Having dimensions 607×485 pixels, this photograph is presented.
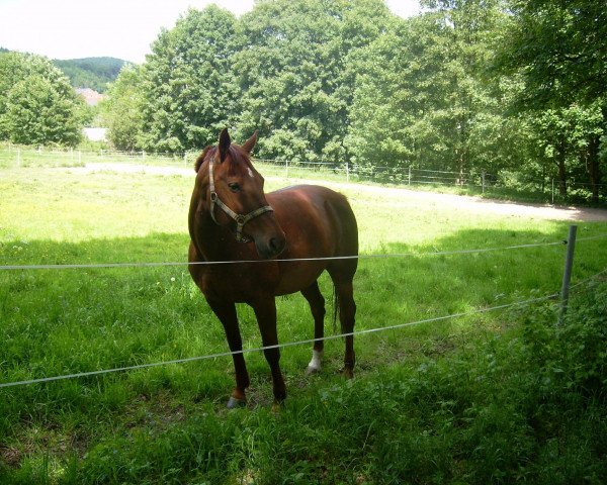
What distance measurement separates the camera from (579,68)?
8727mm

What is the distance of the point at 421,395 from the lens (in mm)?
3564

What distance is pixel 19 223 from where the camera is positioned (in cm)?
1049

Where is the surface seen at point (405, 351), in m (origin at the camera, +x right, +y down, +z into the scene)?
(1.19, 1.27, 5.01)

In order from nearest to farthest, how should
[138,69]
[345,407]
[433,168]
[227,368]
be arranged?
[345,407] → [227,368] → [433,168] → [138,69]

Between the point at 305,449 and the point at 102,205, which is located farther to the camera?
the point at 102,205

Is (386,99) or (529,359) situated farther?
(386,99)

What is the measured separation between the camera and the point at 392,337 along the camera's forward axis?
5297 millimetres

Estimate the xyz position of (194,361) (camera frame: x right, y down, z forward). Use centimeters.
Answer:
(-113, 123, 443)

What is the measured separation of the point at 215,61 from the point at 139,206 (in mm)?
36787

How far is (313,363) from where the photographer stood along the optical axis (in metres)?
4.51

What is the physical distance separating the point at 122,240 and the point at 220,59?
4280cm

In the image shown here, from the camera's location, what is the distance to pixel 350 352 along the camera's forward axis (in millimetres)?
4445

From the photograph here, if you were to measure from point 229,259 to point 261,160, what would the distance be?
35712 millimetres

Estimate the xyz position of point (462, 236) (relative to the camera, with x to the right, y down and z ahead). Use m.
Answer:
(4.21, -0.15, 11.33)

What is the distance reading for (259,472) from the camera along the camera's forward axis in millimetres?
2705

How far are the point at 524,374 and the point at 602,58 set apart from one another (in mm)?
8147

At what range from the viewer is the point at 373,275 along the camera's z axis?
7703mm

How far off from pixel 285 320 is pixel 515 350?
2751 mm

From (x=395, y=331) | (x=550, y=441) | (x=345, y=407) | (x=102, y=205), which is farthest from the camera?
(x=102, y=205)

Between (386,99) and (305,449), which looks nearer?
(305,449)

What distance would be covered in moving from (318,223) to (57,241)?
23.1 feet

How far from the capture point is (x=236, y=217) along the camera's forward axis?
3.04 metres
